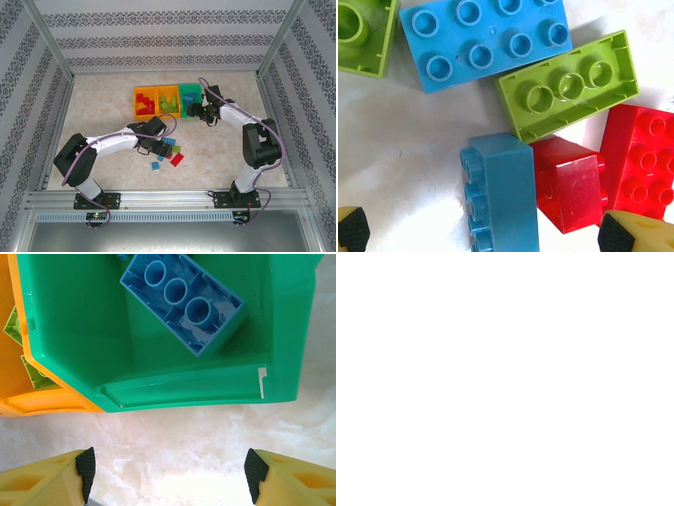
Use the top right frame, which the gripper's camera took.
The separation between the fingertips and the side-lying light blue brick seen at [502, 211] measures 1.3 cm.
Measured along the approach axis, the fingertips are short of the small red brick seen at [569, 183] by 1.9 cm.
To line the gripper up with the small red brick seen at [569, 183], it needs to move 3.5 cm to the right.
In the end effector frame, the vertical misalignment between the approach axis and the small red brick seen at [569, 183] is 0.2 cm up.
